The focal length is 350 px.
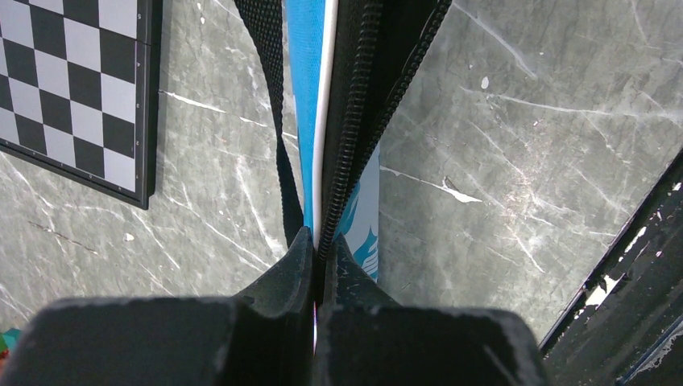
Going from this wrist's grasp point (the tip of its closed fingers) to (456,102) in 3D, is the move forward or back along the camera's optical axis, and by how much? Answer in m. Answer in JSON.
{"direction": "forward", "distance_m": 0.105}

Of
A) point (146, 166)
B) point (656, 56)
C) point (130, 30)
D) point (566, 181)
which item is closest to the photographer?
point (656, 56)

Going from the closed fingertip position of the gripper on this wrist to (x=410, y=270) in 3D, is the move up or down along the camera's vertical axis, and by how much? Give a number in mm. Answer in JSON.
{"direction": "down", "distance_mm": 51}

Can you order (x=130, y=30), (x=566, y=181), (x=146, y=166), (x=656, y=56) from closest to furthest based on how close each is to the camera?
(x=656, y=56)
(x=566, y=181)
(x=130, y=30)
(x=146, y=166)

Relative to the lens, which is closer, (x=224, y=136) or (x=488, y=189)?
(x=488, y=189)

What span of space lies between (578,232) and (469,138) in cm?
11.2

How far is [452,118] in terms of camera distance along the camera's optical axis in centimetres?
25.9

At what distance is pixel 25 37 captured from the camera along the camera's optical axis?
309 mm

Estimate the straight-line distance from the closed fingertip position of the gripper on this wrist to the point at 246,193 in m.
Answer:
0.20

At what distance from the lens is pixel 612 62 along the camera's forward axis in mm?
221

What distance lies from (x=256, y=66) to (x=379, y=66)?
0.753ft

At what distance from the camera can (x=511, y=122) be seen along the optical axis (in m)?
0.25

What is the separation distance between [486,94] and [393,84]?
0.632ft

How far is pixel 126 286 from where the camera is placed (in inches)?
17.01

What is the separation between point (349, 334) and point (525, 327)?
18mm

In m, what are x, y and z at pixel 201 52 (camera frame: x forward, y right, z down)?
(0.293, -0.118, -0.121)

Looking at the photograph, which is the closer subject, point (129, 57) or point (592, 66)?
point (592, 66)

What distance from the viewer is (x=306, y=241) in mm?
123

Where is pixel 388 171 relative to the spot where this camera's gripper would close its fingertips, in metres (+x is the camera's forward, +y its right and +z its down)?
(0.139, 0.046, -0.037)

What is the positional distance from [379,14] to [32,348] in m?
0.08

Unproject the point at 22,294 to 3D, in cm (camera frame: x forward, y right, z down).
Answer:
(50.0, -46.2, 14.5)

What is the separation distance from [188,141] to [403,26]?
0.971 ft

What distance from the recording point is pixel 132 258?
0.41m

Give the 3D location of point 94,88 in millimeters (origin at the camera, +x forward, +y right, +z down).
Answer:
(309, -221, -96)

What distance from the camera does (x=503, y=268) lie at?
292 millimetres

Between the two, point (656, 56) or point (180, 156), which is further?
point (180, 156)

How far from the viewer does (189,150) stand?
332 mm
